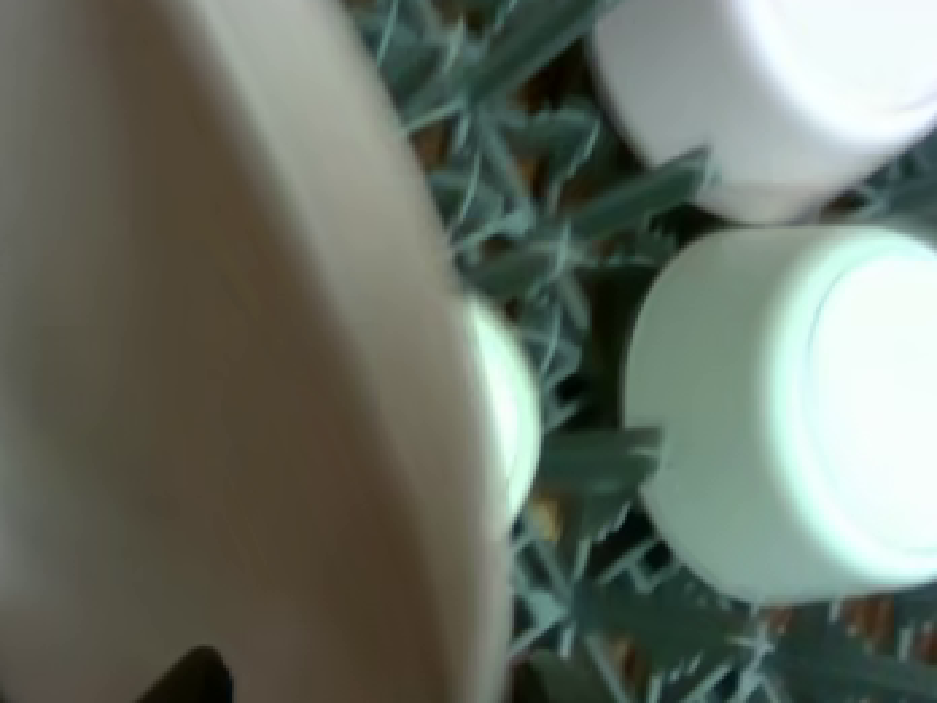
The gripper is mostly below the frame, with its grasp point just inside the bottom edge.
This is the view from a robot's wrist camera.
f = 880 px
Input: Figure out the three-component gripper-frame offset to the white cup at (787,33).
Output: 10.1 cm right, 5.9 cm up and 15.6 cm forward in the hand's frame.
